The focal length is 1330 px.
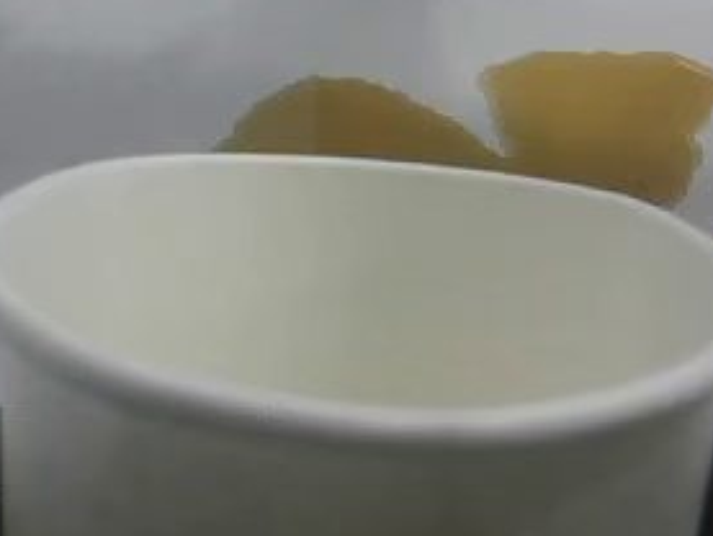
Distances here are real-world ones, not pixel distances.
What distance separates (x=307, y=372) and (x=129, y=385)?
4.5cm

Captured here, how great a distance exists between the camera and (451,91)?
0.898 ft

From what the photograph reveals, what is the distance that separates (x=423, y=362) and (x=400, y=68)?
0.544 feet

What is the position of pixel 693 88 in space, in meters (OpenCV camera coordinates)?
(0.070, -0.037, 0.276)

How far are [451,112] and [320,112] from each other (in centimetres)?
2.7

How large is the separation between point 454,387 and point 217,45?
0.592 ft

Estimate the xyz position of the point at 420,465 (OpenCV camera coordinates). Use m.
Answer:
(0.004, 0.011, 0.077)

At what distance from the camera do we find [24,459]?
0.09 metres

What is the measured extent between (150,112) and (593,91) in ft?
0.30

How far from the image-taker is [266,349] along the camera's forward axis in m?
0.12

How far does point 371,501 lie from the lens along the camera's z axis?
0.254ft

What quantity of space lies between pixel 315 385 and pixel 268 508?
46 mm

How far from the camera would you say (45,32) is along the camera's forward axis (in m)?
0.29

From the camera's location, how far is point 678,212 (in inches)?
9.79

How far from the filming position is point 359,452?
0.08 metres

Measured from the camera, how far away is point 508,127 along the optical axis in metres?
0.26

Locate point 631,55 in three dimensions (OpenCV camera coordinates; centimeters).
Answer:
(5.9, -4.6, 28.3)

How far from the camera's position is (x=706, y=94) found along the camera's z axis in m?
0.28
